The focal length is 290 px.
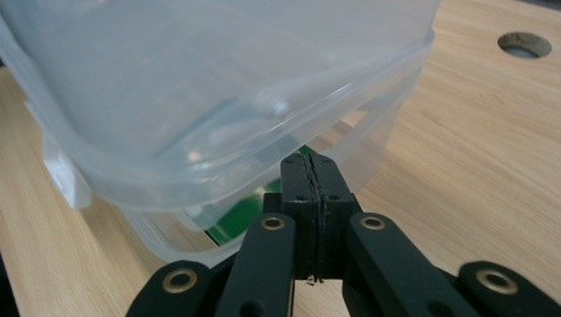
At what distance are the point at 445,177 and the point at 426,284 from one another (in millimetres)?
213

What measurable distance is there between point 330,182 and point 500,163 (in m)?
0.221

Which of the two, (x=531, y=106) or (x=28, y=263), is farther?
(x=531, y=106)

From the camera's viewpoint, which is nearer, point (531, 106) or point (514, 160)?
point (514, 160)

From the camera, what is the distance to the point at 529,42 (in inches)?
12.51

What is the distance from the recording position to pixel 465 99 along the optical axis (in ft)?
0.916

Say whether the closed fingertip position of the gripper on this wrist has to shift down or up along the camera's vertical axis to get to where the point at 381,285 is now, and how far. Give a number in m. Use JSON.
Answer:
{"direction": "down", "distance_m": 0.018}

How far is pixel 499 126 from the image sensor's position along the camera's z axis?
0.257 m

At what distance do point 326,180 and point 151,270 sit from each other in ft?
0.609

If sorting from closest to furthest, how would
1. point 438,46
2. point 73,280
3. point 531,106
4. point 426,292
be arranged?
point 426,292 < point 73,280 < point 531,106 < point 438,46

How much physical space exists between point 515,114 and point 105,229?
0.379 metres

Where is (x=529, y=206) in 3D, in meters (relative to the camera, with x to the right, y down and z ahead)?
(0.186, 0.036, 0.213)

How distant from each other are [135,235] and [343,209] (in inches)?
8.35

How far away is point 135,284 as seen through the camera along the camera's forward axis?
0.698 ft

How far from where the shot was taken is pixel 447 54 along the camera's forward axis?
32.0 centimetres

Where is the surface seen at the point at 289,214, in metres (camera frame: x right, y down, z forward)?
(0.003, 0.016, 0.081)

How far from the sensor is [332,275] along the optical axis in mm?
82

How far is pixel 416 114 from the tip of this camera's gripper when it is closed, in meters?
0.210

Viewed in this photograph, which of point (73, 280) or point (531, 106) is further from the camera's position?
point (531, 106)

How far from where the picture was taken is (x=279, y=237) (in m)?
0.067

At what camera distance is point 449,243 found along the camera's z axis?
204 millimetres

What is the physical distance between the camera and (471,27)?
0.343 metres

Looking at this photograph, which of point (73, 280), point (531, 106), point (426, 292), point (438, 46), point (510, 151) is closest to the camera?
point (426, 292)

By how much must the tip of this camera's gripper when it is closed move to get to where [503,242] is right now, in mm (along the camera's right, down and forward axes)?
(148, 53, 88)

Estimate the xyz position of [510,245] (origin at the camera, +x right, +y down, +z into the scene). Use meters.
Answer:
(0.160, 0.061, 0.199)

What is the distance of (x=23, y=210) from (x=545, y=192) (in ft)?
1.452

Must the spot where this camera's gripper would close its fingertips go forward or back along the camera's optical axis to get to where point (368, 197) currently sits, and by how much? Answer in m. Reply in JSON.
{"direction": "forward", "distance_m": 0.120}
